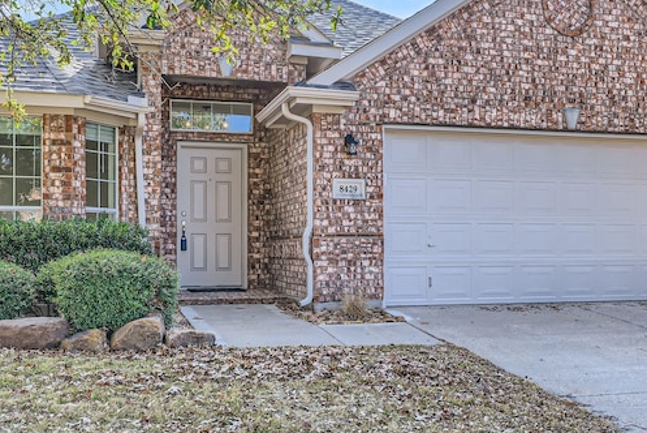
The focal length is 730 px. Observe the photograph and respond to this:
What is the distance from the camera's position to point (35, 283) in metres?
7.49

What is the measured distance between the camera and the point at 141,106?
9750mm

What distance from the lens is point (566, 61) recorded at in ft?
33.8

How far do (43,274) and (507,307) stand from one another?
236 inches

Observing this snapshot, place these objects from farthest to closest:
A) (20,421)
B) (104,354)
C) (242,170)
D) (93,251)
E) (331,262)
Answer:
1. (242,170)
2. (331,262)
3. (93,251)
4. (104,354)
5. (20,421)

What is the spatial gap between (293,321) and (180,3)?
489 cm

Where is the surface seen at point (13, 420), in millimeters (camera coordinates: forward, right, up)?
(4622, -1941, -1275)

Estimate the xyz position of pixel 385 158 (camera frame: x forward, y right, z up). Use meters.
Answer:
(9.90, 0.84, 0.78)

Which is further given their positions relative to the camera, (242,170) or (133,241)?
(242,170)

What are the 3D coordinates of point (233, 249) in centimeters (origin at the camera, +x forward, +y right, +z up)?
(1172, -143, -53)

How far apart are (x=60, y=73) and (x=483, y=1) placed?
18.9 ft

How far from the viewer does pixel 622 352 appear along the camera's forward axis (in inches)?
292

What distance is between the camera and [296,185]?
10.2 m

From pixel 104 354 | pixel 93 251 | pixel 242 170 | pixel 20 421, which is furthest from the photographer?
pixel 242 170

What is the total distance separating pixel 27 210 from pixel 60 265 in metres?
2.24

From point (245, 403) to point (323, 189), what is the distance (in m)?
4.69

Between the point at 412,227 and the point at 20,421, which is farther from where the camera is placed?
the point at 412,227

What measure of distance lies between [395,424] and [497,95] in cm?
632

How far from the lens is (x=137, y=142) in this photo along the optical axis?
32.9ft

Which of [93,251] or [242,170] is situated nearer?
[93,251]

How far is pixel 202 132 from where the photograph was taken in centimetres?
1132

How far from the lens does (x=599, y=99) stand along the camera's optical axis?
10.4 metres

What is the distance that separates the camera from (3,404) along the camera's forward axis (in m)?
4.93
